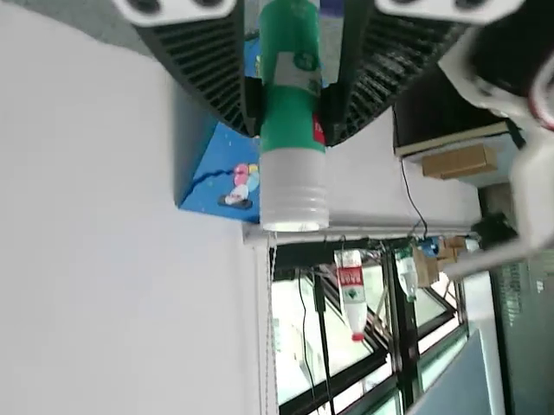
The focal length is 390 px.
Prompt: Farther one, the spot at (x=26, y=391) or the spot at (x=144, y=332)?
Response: Looks like the spot at (x=144, y=332).

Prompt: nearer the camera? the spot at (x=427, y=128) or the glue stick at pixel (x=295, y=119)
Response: I'd say the glue stick at pixel (x=295, y=119).

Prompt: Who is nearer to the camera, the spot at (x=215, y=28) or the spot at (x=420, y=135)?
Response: That would be the spot at (x=215, y=28).

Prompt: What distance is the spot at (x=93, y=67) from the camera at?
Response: Roughly 49.0 cm.

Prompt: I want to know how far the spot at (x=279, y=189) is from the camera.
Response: It's 11.9 cm away.

